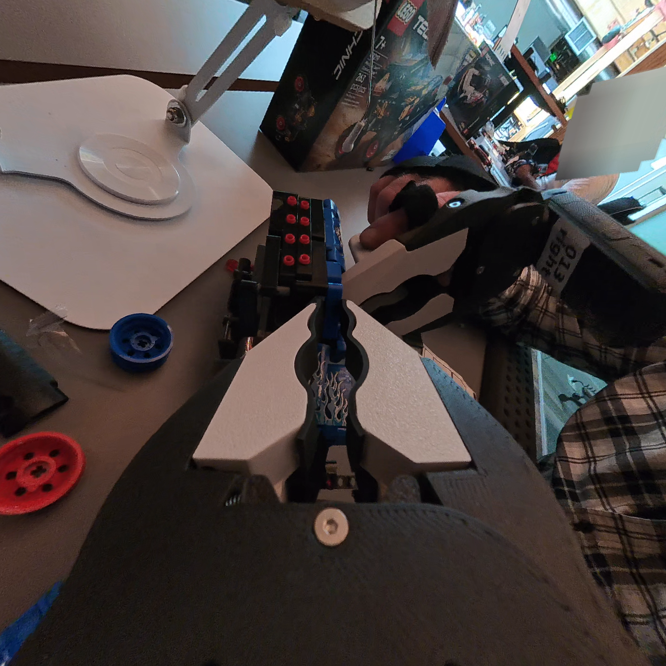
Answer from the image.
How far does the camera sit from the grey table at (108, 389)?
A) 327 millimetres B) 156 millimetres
B
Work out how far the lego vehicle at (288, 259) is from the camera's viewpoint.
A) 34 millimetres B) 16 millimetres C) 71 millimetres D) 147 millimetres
D
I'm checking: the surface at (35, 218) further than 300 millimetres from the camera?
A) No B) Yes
A
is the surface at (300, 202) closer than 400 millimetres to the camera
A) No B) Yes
B
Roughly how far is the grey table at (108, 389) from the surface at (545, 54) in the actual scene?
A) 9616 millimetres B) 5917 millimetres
B
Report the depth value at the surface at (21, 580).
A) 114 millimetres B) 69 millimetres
A
